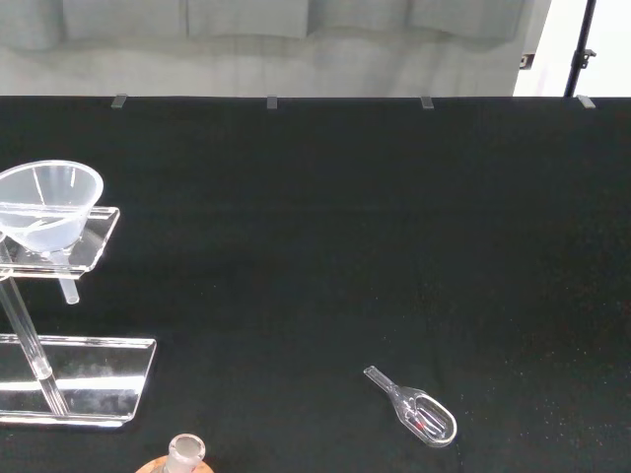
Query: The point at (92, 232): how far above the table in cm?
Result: 18.6
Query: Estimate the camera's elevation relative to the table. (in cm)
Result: 49.4
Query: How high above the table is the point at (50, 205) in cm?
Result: 19.8
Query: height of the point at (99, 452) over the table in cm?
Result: 0.0
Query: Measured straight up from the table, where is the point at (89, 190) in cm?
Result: 22.0
